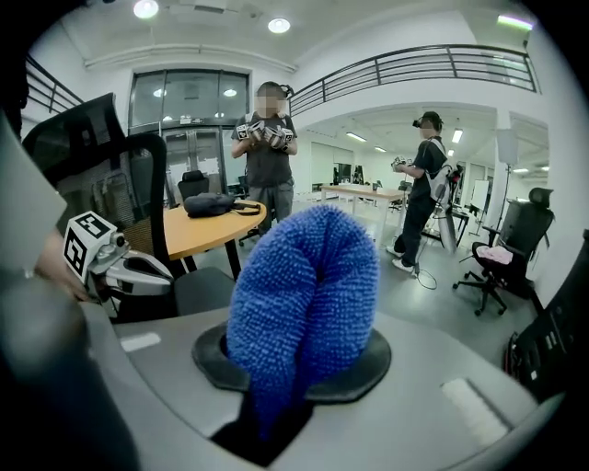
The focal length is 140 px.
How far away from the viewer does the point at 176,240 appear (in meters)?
0.438

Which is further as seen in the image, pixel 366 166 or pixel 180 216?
pixel 366 166

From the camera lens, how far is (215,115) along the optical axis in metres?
3.036

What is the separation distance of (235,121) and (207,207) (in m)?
4.365

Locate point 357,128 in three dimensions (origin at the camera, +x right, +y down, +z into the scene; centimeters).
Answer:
(186.1, -304.9, 337.7)

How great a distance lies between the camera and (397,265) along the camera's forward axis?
1322 mm

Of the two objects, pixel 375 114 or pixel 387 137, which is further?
pixel 387 137

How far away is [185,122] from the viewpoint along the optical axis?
100.24 inches

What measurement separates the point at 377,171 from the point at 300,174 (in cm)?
356.5

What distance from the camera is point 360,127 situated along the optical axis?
3.293 metres

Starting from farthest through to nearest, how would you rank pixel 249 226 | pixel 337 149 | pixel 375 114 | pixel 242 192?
pixel 337 149
pixel 242 192
pixel 375 114
pixel 249 226

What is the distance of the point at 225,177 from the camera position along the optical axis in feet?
12.366

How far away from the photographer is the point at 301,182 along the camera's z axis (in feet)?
16.532

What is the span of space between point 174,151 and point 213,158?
114.3cm

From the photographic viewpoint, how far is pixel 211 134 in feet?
10.377

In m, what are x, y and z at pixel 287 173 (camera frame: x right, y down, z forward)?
(-0.060, -0.480, 1.109)

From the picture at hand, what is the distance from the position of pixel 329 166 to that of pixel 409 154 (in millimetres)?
3609
